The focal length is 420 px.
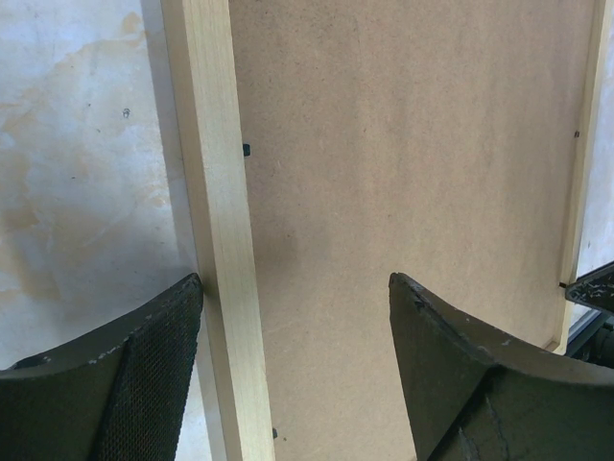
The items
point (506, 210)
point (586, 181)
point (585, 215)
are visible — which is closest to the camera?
point (506, 210)

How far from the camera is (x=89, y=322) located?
0.129 m

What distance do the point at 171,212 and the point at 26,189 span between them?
0.140ft

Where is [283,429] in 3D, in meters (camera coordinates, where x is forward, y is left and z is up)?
(0.185, 0.011, -0.089)

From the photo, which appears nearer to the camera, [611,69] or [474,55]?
[474,55]

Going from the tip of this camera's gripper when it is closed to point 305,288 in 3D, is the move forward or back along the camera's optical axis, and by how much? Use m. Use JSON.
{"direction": "forward", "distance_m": 0.029}

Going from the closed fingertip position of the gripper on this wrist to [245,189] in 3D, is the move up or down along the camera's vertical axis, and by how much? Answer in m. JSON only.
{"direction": "up", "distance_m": 0.033}

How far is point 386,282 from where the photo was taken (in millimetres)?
213

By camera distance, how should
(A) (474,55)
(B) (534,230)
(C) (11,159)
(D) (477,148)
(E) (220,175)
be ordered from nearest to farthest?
(C) (11,159)
(E) (220,175)
(A) (474,55)
(D) (477,148)
(B) (534,230)

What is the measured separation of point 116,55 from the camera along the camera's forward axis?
4.73 inches

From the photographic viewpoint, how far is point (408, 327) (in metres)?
0.123

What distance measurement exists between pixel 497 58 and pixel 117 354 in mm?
247

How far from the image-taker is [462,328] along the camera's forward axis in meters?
0.094

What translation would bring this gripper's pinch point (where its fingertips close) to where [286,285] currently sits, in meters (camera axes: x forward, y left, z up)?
(0.021, 0.004, -0.003)

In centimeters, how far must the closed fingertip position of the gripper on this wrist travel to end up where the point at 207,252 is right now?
3.3

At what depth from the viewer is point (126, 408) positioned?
8.1 cm

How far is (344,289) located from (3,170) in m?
0.138

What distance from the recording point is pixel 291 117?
15.6cm

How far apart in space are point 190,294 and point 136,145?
0.050m

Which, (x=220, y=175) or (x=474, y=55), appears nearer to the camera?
(x=220, y=175)

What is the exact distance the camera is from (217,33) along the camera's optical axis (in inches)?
5.03

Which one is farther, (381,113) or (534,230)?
(534,230)

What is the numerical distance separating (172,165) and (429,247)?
0.150 metres

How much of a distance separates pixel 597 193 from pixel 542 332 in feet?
0.500

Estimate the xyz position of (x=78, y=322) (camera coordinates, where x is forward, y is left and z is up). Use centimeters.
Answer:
(12.7, 7.2, -2.9)

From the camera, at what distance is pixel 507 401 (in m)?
0.067

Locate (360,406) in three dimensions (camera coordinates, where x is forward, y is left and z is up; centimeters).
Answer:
(21.9, -2.8, -9.3)
